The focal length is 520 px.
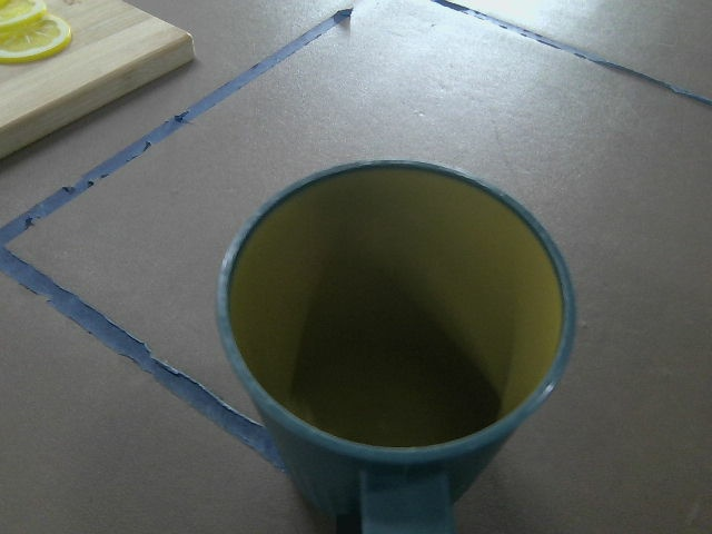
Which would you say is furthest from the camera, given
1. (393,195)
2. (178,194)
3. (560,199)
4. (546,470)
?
(560,199)

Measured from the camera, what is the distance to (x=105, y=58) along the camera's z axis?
0.315 meters

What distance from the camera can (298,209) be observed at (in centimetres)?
14.3

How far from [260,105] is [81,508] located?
24.3cm

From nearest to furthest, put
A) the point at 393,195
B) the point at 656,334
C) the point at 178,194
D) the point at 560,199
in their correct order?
1. the point at 393,195
2. the point at 656,334
3. the point at 178,194
4. the point at 560,199

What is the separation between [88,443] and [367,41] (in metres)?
0.330

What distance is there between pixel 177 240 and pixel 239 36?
0.664 ft

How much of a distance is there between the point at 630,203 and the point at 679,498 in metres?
0.171

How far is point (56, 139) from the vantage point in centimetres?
28.8

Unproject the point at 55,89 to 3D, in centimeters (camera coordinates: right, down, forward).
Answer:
(-17.0, -10.2, 29.1)

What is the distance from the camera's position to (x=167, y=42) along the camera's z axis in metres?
0.334

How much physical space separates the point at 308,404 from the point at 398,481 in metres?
0.099

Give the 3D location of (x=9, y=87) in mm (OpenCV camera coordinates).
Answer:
(-195, -103, 288)

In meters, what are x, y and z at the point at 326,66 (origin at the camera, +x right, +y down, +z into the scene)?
(-0.021, -0.144, 0.365)

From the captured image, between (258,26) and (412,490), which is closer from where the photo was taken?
(412,490)

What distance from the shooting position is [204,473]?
0.608 ft

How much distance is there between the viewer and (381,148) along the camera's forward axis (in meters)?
0.313

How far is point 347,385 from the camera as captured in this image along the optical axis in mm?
202

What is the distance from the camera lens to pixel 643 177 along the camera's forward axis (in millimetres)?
322

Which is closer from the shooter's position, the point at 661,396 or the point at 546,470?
the point at 546,470

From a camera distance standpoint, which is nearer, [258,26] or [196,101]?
[196,101]

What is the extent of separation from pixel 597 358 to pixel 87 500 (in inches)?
8.35

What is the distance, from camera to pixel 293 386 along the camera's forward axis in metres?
0.198
